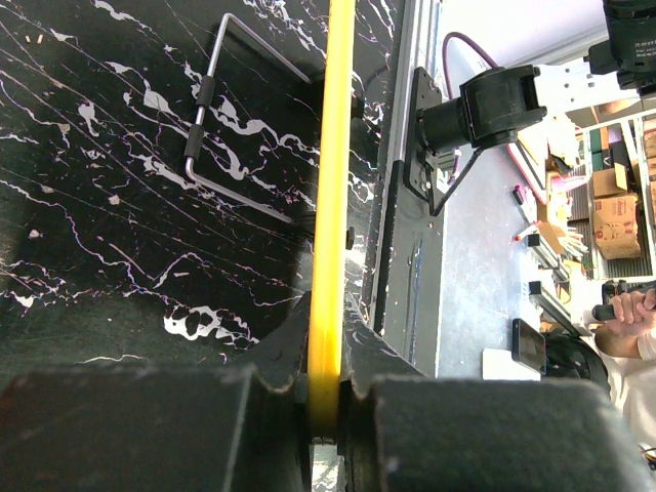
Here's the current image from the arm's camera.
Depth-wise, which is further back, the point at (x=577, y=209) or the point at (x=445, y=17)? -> the point at (x=577, y=209)
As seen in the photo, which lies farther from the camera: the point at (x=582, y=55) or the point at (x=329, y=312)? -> the point at (x=582, y=55)
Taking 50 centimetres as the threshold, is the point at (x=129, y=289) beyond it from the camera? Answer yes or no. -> no
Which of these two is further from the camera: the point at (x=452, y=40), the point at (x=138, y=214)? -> the point at (x=452, y=40)
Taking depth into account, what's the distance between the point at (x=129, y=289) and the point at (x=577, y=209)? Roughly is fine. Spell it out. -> three hundred ninety-two centimetres
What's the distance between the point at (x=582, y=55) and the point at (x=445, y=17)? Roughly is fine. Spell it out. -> thirty centimetres
